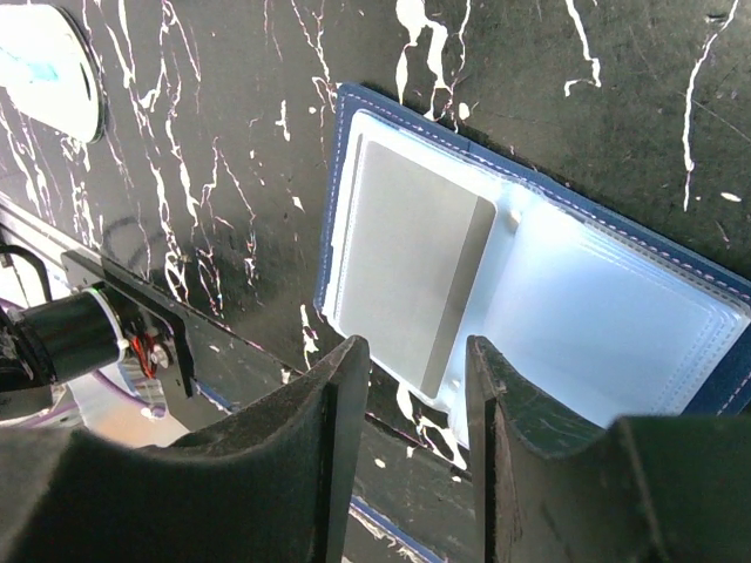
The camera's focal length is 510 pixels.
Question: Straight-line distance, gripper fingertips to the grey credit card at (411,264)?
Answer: ~39 millimetres

